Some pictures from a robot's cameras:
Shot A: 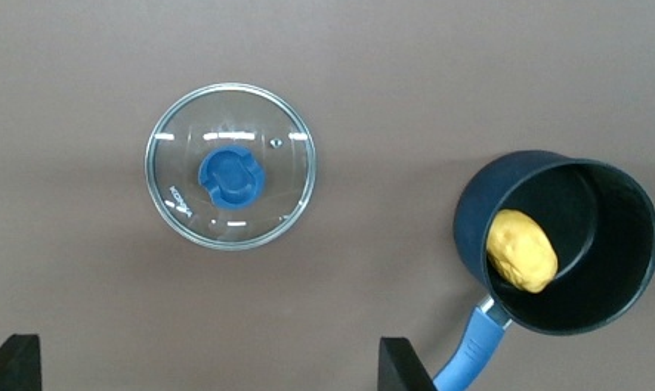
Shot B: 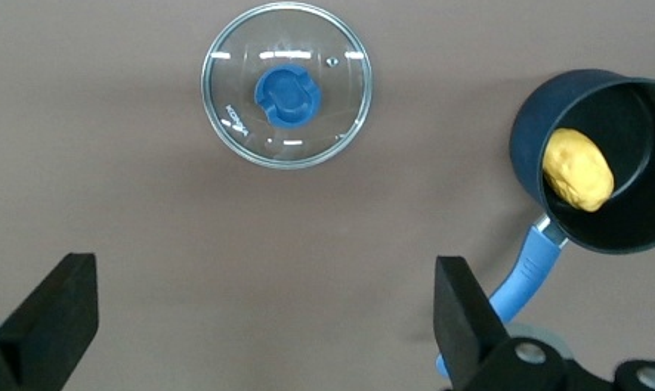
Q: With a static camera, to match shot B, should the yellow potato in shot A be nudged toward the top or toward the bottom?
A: Toward the top
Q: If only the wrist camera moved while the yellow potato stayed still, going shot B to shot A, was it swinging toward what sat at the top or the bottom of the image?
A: The top
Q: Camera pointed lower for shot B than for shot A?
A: Yes
